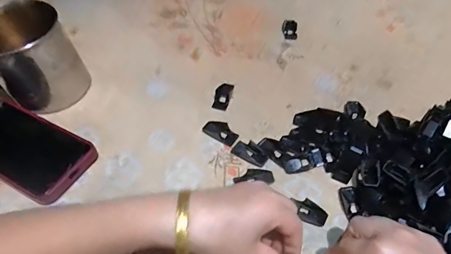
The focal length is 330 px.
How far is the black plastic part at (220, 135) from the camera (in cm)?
38.6
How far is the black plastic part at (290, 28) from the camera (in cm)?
49.5
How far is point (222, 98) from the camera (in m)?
0.41
